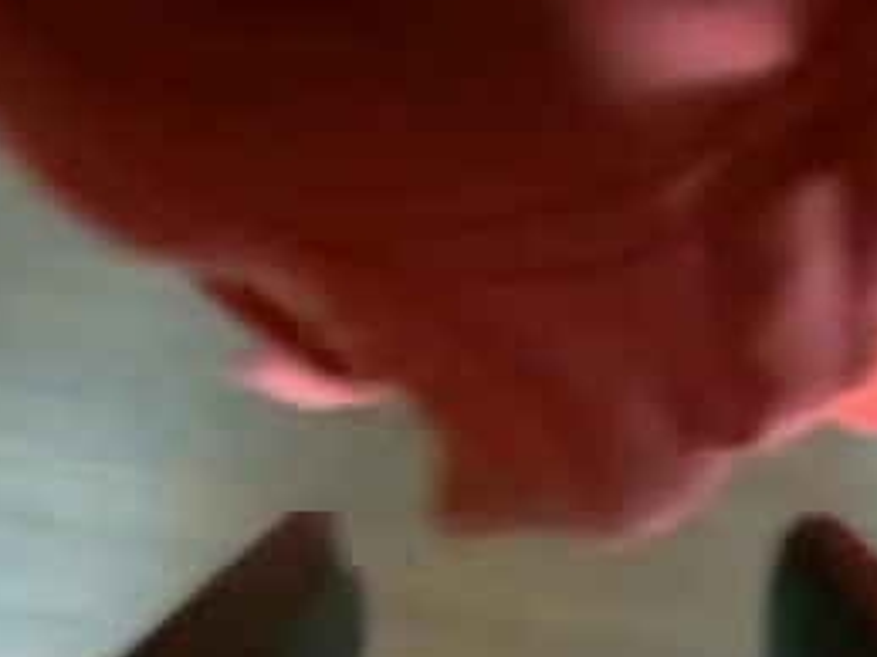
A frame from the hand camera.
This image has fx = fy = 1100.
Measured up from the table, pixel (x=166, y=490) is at 0.0 centimetres.
